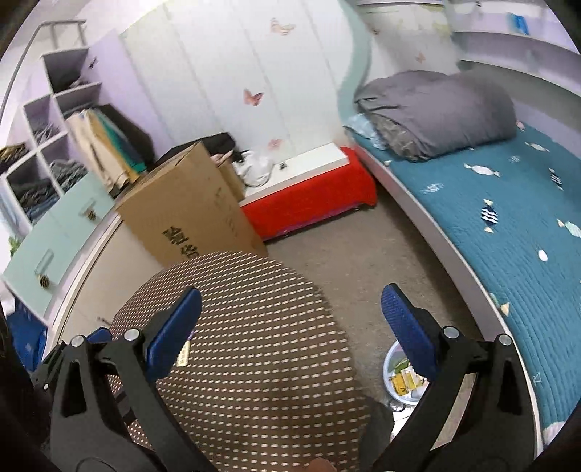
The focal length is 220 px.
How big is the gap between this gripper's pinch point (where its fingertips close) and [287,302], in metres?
0.172

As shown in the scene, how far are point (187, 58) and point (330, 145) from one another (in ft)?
3.700

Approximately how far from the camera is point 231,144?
4.217ft

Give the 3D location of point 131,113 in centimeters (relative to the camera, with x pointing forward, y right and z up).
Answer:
(106.4, -105.8, 73.4)

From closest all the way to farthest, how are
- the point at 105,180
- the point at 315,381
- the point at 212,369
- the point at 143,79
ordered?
1. the point at 315,381
2. the point at 212,369
3. the point at 105,180
4. the point at 143,79

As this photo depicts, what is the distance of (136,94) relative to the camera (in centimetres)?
101.2

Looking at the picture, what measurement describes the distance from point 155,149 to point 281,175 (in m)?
0.888

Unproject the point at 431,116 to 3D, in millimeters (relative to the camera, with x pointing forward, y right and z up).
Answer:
(753, 606, 466)

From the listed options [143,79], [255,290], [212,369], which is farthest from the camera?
[143,79]

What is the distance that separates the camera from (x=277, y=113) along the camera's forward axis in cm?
131.4

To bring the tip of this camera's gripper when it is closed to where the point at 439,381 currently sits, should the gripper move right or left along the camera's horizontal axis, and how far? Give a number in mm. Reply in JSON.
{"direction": "right", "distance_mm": 42}

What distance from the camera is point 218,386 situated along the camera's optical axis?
0.714 ft

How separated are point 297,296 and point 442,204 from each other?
2.124 feet

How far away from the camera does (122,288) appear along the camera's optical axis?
2.444ft

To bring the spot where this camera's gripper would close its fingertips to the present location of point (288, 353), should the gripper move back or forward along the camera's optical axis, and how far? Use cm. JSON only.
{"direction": "forward", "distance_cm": 10.1}

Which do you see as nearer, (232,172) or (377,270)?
(377,270)

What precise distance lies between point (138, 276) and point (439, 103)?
1.625 m

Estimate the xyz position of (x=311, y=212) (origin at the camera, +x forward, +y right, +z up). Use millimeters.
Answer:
(1358, 121, 67)

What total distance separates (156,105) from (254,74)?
2.251ft

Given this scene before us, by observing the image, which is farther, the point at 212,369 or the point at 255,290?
the point at 255,290

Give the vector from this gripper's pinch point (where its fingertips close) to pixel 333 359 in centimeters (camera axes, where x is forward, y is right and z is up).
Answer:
(7.6, 4.4, -10.9)

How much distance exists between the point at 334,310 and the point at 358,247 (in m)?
0.399

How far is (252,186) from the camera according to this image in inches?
53.58

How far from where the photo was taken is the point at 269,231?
4.598 feet

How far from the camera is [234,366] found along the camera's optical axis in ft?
0.779

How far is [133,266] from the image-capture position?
854mm

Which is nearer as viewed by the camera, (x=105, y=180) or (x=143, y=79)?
(x=105, y=180)
